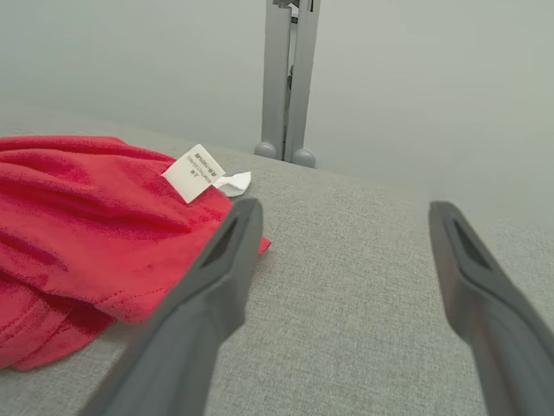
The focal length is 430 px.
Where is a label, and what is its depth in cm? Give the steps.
Location: (195, 168)
Edge pixels: (179, 156), (206, 188)
Size in pixels = √((206 − 179)² + (188 − 156)²) = 42 px
Actual size ≈ 2.6 cm
Distance from the camera = focal length × actual size ÷ size in pixels = 430 × 2.6 ÷ 42 = 26.6 cm
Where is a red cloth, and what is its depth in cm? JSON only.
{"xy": [9, 239], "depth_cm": 19.9}
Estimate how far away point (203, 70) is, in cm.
70.1
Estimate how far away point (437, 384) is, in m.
0.226
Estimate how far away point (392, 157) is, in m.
0.709
